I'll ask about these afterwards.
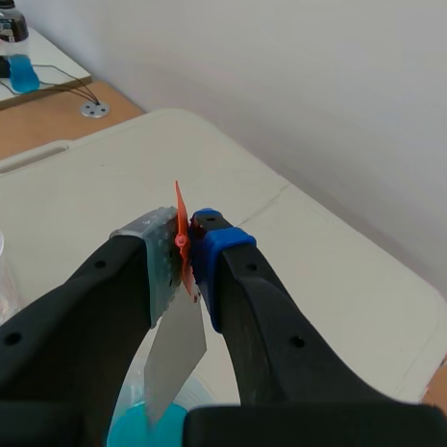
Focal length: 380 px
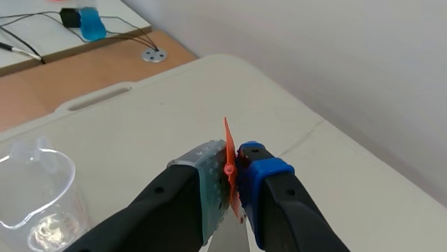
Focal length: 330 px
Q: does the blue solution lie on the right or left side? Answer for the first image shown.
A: left
